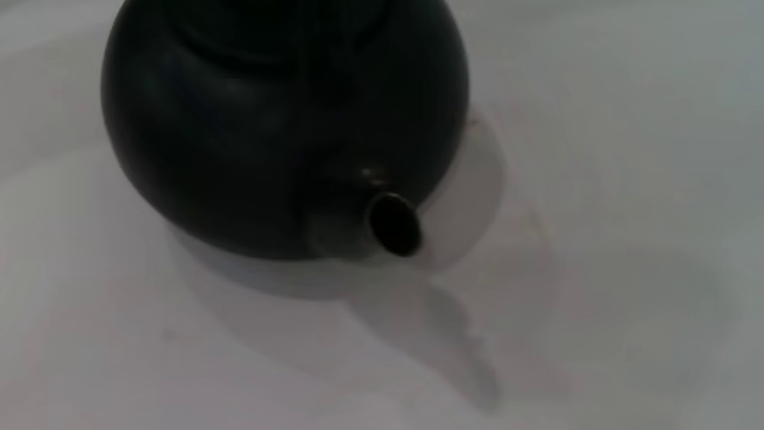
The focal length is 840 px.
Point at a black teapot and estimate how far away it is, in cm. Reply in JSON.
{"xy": [286, 74], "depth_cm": 25.7}
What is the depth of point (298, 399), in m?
0.292
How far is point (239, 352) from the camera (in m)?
0.304
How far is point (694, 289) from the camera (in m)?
0.314
